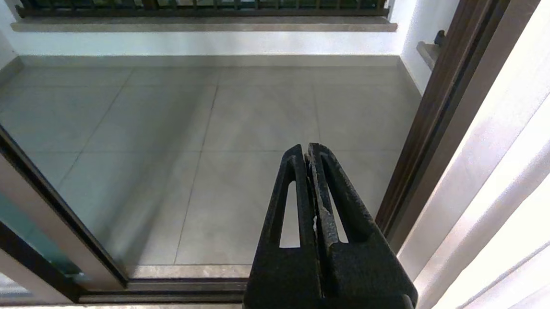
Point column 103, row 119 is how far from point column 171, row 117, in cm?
35.8 centimeters
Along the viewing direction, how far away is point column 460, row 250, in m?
0.492 meters
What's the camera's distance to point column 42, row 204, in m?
0.732 meters
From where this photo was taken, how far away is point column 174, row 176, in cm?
138.1 centimeters
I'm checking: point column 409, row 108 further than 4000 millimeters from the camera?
nope
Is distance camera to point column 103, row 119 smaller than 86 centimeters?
nope
